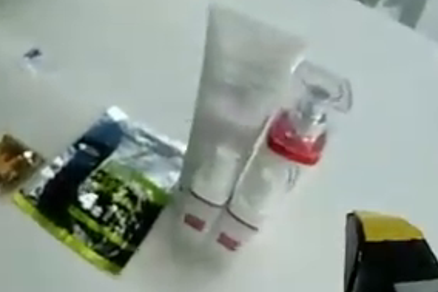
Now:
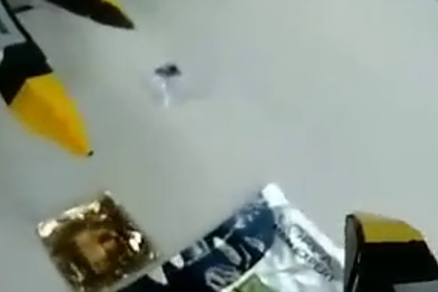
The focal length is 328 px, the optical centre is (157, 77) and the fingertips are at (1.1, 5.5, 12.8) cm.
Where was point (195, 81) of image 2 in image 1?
[54, 58]
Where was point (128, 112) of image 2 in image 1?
[8, 81]
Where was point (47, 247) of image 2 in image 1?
out of view
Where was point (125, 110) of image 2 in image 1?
[7, 82]
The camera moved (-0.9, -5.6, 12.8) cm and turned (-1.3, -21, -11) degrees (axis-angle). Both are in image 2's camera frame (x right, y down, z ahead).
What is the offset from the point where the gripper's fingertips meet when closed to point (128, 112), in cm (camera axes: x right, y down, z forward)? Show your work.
Match in image 1: (8, 81)
Lens distortion: large, but it has little effect on this depth
Without the rotation = (8, 81) rotated by (1.3, 21, 11) degrees = (139, 58)
Disparity in y = 58 - 112 = -54 px
Pixels from centre = 58 - 77 = -19 px
Depth = (focal length × move down - pixels from centre × move ahead) / disparity = (328 × (-5.6) - (-19) × 12.8) / (-54) = (-1836.8 - (-243.2)) / (-54) = -1593.6 / (-54) = 29.5 cm
Right of the camera = (x - centre x) × depth / focal length = (128 - 157) × 29.5 / 328 = -2.6 cm
Down from the camera = (y - centre y) × depth / focal length = (112 - 77) × 29.5 / 328 = 3.1 cm
From the fingertips = (right, down, depth) - fingertips = (-2.6, 3.1, 29.5) - (1.1, 5.5, 12.8) = (-3.7, -2.4, 16.7) cm
If I closed now, would that point be between the fingertips? no
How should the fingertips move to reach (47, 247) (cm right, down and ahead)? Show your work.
Match in image 1: out of view, so can't triangulate
Estimated depth ≈ 19.4 cm
Right of the camera ≈ -7.5 cm
Down from the camera ≈ 11.7 cm
From the fingertips = (right, down, depth) - fingertips = (-7.5, 11.7, 19.4) - (1.1, 5.5, 12.8) = (-8.6, 6.2, 6.6) cm
If I closed now, would that point be between the fingertips? no
